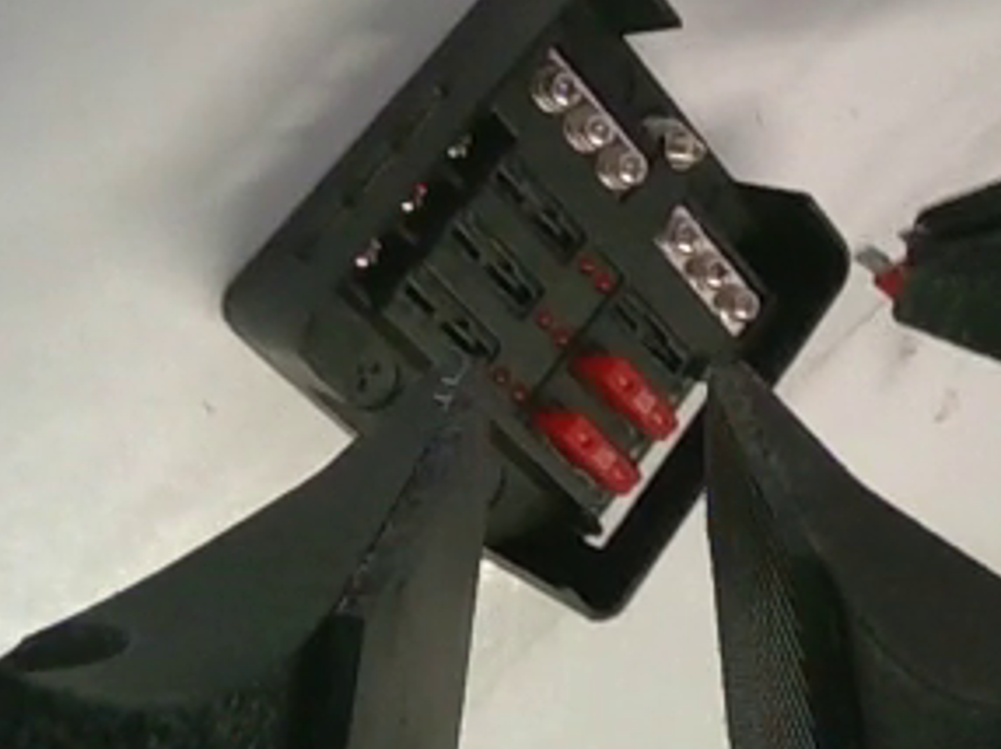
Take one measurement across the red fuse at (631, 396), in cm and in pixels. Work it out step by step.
True size ≈ 2.2 cm
Endpoints: (588, 354), (670, 435)
Apparent size = sqrt((670 - 588)^2 + (435 - 354)^2) = 115 px
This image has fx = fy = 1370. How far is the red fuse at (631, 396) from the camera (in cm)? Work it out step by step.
Distance = focal length * true size / apparent size = 1370 * 2.2 / 115 = 26.2 cm
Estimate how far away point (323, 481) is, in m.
0.11
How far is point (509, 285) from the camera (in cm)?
23.6
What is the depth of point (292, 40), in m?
0.24
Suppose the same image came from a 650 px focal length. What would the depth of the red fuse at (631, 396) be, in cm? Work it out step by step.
Distance = focal length * true size / apparent size = 650 * 2.2 / 115 = 12.4 cm
